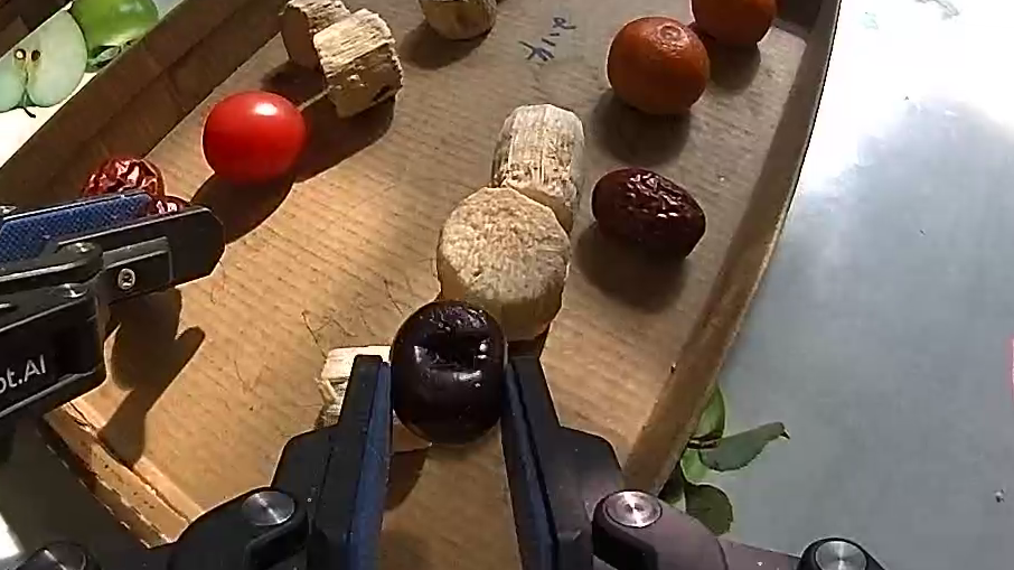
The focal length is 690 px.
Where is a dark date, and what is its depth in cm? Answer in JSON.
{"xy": [637, 204], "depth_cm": 17.4}
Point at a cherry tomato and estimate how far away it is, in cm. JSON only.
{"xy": [252, 138], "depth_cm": 20.1}
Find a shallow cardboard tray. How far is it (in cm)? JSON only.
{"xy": [214, 365], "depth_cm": 17.9}
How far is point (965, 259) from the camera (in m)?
0.168
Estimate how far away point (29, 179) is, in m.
0.200
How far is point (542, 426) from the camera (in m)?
0.098
